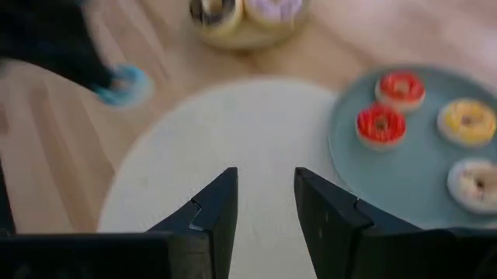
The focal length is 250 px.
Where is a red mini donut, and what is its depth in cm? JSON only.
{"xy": [380, 123], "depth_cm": 27.1}
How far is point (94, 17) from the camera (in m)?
0.457
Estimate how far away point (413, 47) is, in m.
0.317
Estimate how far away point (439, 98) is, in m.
0.280
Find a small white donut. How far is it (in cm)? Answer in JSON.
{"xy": [471, 190], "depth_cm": 23.0}
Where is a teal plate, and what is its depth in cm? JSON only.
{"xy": [396, 178], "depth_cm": 25.9}
